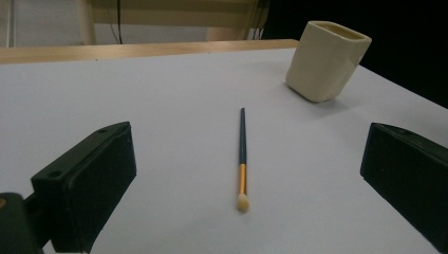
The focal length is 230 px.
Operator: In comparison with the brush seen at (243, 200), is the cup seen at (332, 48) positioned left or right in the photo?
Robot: Right
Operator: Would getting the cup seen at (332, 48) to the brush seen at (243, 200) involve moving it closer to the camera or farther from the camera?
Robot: Closer
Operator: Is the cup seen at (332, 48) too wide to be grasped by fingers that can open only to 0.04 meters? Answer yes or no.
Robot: Yes
